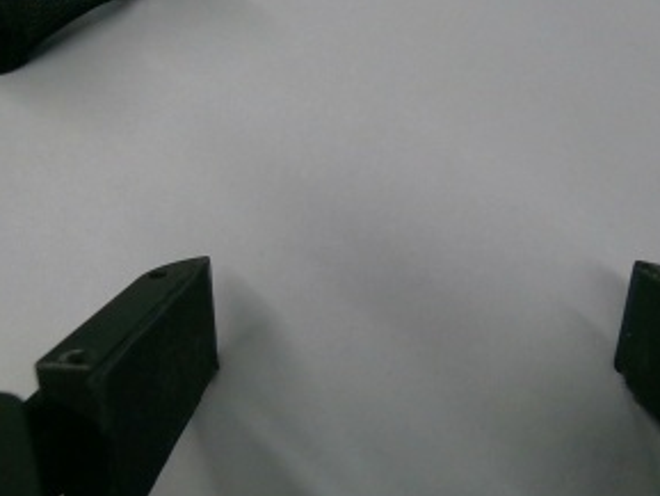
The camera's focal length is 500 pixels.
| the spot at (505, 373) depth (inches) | 4 |
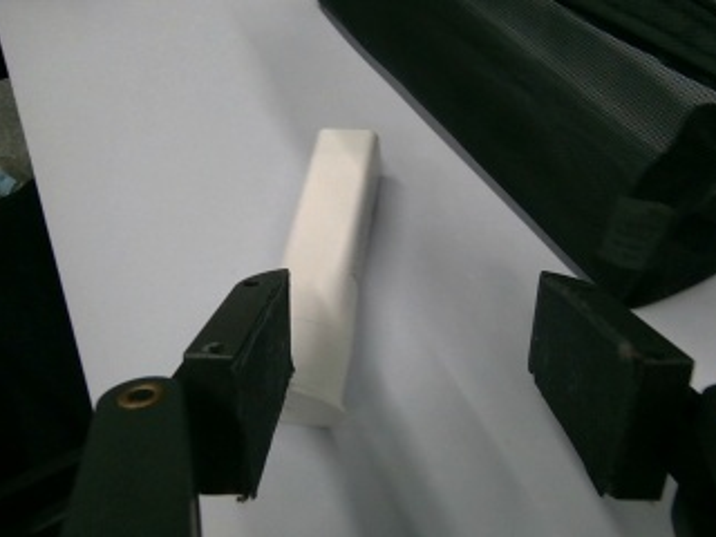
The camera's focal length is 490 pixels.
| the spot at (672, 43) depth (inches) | 3 |
